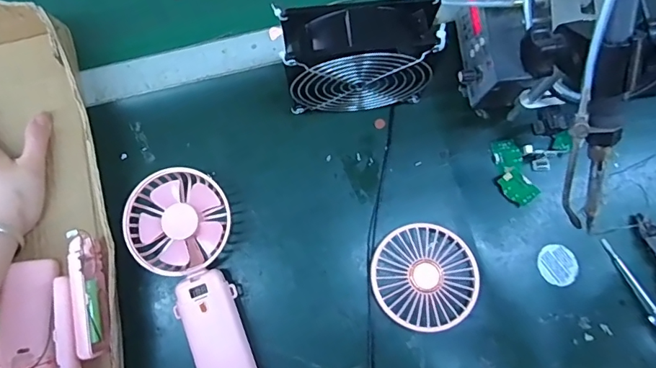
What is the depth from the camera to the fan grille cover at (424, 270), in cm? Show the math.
Edges: (370, 277), (479, 277)
Physical size across the view ≈ 9.4 cm
Size in the image = 479 - 370 = 109 px
Focal length ≈ 470 px
Distance = focal length · physical size / size in the image = 470 · 9.4 / 109 = 40.5 cm
